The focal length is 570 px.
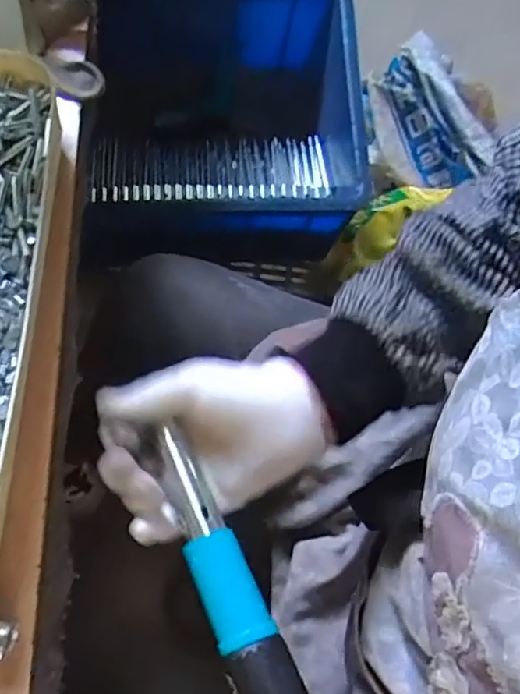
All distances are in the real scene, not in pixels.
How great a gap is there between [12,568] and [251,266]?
21.20 inches

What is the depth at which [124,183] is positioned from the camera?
69.1cm

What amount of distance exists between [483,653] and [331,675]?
29.1 cm

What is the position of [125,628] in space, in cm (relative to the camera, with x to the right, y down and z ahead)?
(-19.0, 39.0, 73.5)

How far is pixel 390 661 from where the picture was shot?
1.204 feet

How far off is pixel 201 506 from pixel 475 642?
142 mm

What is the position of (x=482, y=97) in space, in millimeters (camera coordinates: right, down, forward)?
(350, -399, 1055)

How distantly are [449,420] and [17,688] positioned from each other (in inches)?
9.80

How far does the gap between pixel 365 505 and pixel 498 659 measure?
162mm

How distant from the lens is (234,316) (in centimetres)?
50.7

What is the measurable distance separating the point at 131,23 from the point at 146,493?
67.0 cm

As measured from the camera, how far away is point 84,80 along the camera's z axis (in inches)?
16.09

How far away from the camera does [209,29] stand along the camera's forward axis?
0.754 meters

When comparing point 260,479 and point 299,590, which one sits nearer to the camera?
point 260,479

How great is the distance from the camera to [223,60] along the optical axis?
0.803m

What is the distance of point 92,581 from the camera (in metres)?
0.721

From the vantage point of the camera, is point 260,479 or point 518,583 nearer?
point 518,583

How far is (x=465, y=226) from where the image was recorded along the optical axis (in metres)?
0.371

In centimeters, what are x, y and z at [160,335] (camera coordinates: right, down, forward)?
(-9.5, -0.6, 50.9)

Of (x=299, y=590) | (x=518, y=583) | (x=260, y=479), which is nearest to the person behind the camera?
(x=518, y=583)

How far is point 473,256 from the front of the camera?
1.190ft

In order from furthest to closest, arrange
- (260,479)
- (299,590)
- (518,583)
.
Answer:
1. (299,590)
2. (260,479)
3. (518,583)
